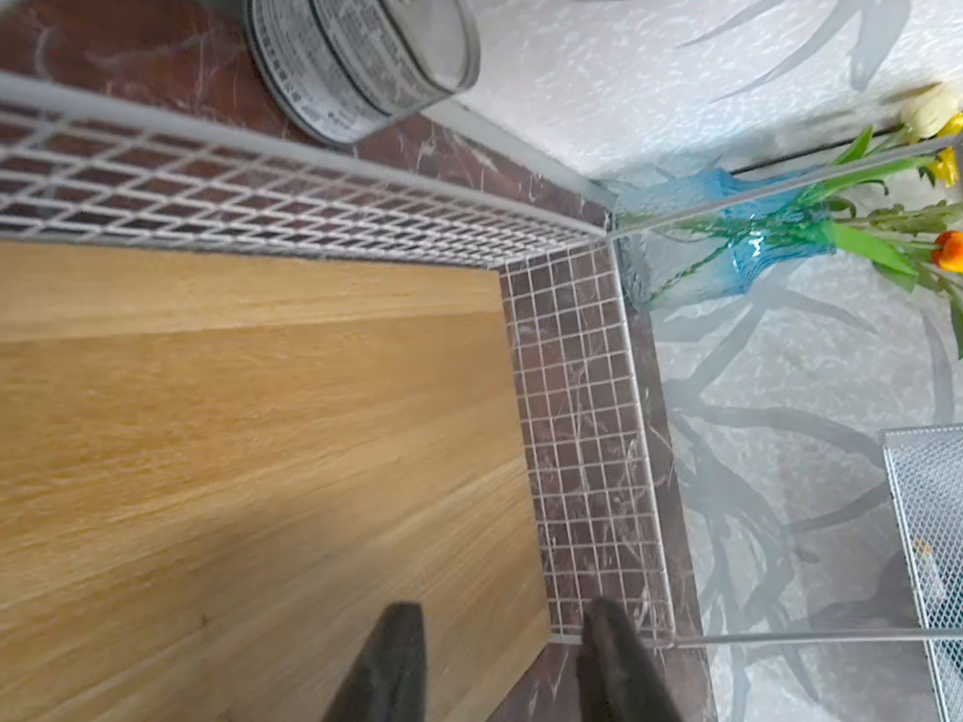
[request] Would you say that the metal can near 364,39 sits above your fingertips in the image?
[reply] yes
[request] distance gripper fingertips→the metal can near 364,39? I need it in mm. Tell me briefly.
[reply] roughly 193 millimeters
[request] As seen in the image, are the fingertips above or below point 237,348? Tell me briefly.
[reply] The fingertips appear below point 237,348 in the image.
